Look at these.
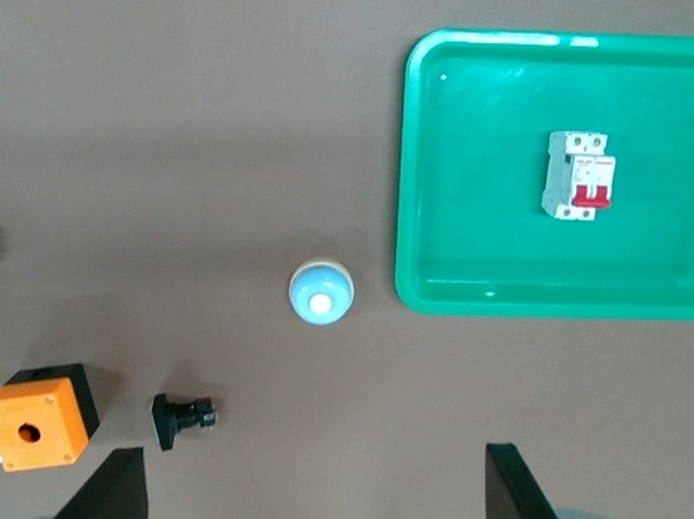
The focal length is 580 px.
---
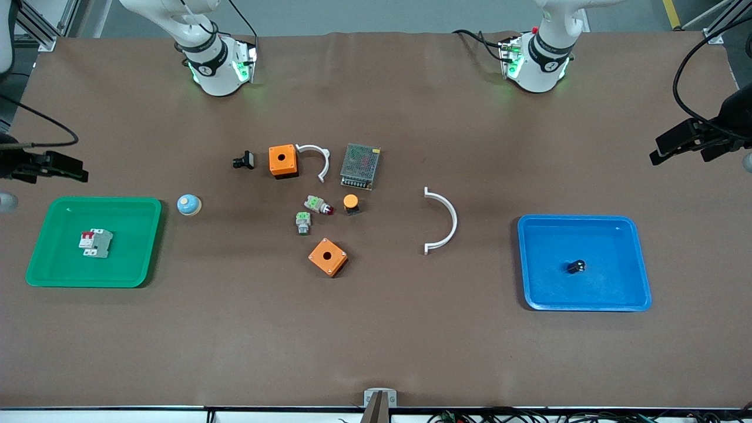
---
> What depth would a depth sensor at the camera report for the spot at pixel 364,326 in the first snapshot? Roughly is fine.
24 in
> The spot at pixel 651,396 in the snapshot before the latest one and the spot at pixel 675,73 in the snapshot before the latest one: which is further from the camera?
the spot at pixel 651,396 in the snapshot before the latest one
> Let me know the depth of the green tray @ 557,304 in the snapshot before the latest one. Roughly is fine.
22 in
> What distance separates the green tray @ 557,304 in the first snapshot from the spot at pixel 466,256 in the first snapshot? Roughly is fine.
4 in
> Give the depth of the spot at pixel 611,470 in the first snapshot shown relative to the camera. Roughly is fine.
26 in
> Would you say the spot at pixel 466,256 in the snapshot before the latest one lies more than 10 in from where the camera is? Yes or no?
yes
